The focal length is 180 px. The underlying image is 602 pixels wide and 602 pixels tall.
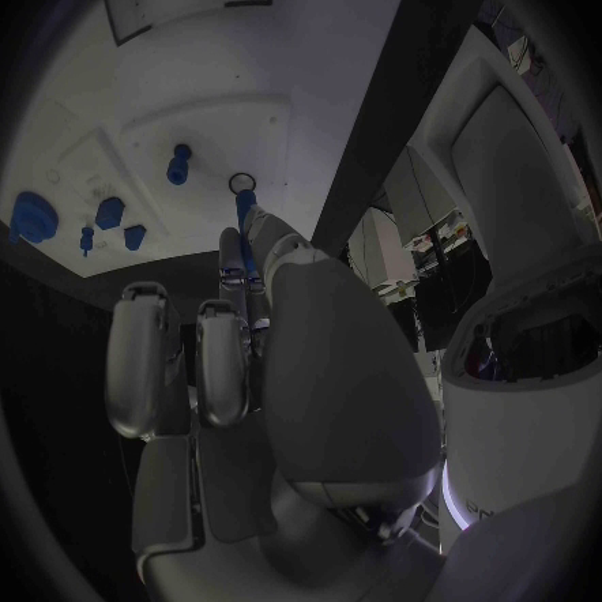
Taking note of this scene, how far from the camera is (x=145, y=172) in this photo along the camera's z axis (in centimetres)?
8.9

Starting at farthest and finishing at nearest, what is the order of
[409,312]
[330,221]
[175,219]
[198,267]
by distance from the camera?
[409,312] → [198,267] → [330,221] → [175,219]

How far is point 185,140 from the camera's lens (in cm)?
8.4

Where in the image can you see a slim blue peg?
[245, 204]

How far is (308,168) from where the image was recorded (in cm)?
13.6

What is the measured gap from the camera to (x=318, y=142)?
0.12m

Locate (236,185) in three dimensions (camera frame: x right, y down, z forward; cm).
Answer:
(-5.1, -7.5, 12.9)

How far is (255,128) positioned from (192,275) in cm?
23.9

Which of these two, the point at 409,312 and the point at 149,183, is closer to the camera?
the point at 149,183

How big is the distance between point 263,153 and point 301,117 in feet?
0.11

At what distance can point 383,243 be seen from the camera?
4.429 feet

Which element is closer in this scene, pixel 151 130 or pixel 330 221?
pixel 151 130

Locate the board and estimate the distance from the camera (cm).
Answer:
[222, 142], 9.4 cm

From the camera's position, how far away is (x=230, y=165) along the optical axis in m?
0.11

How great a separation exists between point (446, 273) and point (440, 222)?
20.6 centimetres

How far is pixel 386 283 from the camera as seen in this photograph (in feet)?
4.56

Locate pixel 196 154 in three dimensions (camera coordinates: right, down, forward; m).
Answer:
(-0.069, -0.080, 0.095)

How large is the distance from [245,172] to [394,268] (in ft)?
4.84

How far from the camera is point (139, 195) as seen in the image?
0.10 metres
